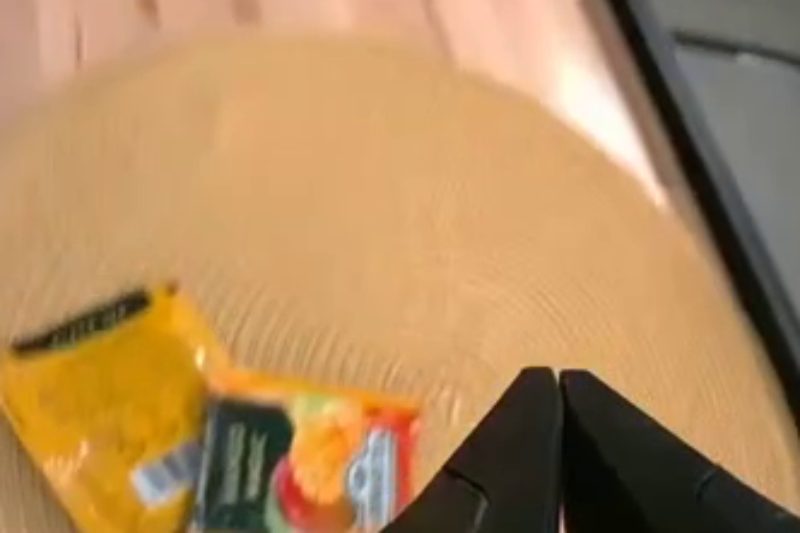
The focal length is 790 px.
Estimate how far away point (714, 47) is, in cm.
239.4
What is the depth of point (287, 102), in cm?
33.2
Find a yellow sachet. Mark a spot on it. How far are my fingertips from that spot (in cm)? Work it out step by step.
Where the fingertips would meet: pixel (573, 414), depth: about 10.9 cm
Yellow sachet: pixel (97, 389), depth: about 23.1 cm
Ahead = object depth - fingertip depth = 23.1 - 10.9 = 12.2 cm
Right of the fingertips: about -12.9 cm
Down from the fingertips: about 1.4 cm
Total distance = sqrt(ahead^2 + right^2 + down^2) = sqrt(12.2^2 + (-12.9)^2 + 1.4^2) = 17.8 cm
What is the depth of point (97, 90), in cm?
29.0
